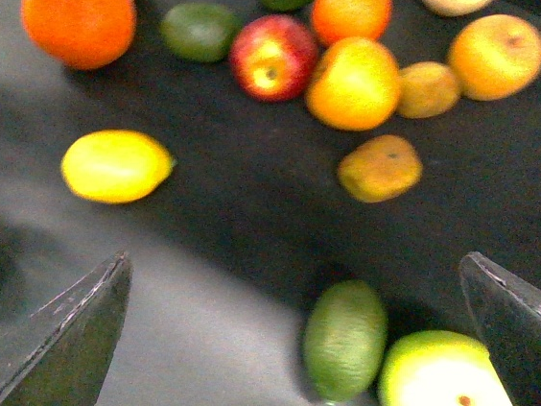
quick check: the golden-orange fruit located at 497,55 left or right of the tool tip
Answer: Right.
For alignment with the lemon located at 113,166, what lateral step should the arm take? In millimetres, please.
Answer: 123 mm left.
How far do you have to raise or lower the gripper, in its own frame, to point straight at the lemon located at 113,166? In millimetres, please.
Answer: 69 mm down.
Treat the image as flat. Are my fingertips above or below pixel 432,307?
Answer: Above.
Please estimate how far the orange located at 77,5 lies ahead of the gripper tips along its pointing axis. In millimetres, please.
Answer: 275 mm.
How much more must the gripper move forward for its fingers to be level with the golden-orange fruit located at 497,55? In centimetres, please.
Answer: 28.5 cm.
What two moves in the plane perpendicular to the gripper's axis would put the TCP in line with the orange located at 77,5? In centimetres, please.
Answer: 16.5 cm left / 3.7 cm up.
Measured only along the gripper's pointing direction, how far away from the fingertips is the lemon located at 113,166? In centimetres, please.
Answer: 18.4 cm.
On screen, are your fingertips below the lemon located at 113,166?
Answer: Yes.
